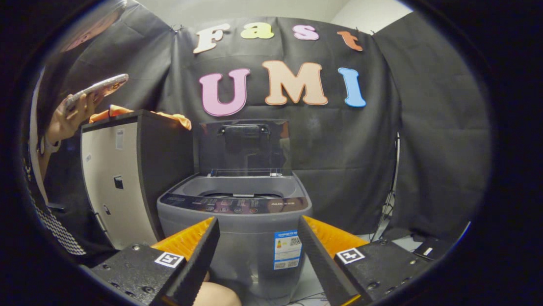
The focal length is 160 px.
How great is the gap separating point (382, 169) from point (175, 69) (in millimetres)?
1466

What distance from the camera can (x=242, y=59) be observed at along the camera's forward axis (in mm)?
767

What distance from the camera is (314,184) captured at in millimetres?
810

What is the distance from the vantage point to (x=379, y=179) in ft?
2.668

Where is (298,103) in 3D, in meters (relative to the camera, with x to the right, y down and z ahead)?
(0.142, -0.285, 0.776)

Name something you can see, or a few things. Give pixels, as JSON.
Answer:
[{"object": "washing machine", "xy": [234, 231]}, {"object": "phone", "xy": [99, 89]}, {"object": "lid", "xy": [243, 145]}, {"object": "clothes", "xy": [173, 117]}, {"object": "cabinet", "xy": [126, 178]}, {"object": "sticker", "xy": [287, 249]}]

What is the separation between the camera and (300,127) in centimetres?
78.6

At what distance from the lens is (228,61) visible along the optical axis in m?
0.769

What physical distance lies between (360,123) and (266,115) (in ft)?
1.711

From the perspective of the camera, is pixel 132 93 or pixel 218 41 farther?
pixel 218 41

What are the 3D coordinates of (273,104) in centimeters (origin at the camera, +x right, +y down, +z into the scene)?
(1.2, -27.5, 76.9)

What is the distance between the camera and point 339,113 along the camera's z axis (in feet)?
2.573

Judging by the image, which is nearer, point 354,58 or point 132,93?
point 132,93

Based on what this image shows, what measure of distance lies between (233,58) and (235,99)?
31.6 centimetres

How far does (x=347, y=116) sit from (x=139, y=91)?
1.171 metres

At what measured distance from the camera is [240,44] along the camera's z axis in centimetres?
76.9

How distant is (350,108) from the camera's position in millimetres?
783
